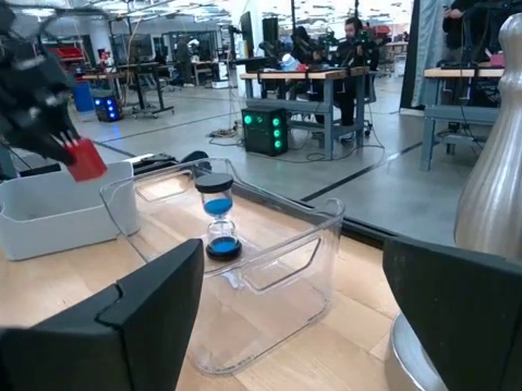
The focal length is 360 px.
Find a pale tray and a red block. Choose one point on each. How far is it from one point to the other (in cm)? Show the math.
Pale tray: pixel (55, 218), depth ≈ 48.4 cm
Red block: pixel (86, 160), depth ≈ 49.6 cm
Gap across the image ≈ 8.9 cm
Depth gap = 49.6 − 48.4 = 1.2 cm
Straight-line distance = √(gap across the image² + depth gap²) = √(8.9² + 1.2²) = 9.0 cm
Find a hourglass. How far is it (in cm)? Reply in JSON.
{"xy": [217, 212], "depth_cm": 42.4}
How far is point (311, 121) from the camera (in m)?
3.75
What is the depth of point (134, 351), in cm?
6.2
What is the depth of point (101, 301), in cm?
6.6
